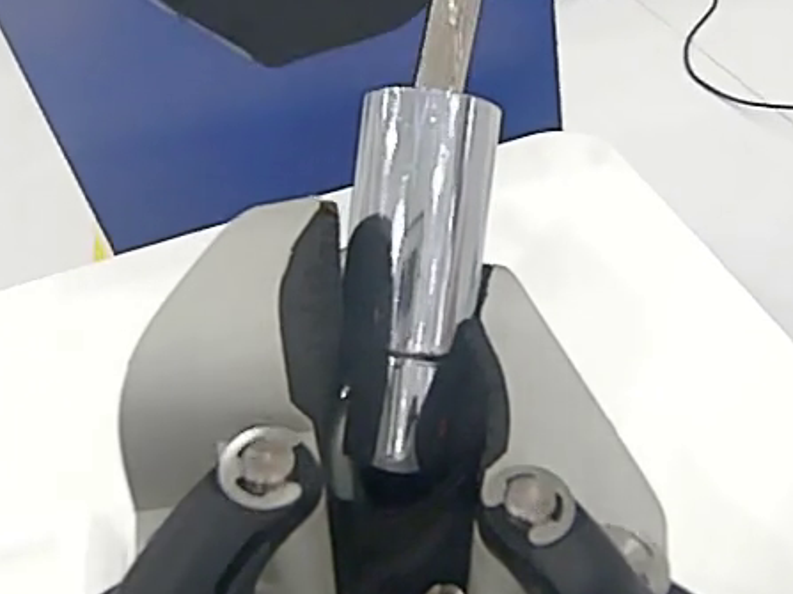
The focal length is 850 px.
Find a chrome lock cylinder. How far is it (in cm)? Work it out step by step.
Pixel: (423, 224)
Opposite edges: (385, 468), (434, 88)
Apparent size = √((434 - 385)² + (468 - 88)²) = 383 px
Actual size ≈ 5.0 cm
Depth = focal length × actual size / apparent size = 850 × 5.0 / 383 = 11.1 cm
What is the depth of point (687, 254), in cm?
53.0
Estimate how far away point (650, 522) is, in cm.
9.0
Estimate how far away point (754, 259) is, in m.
1.409
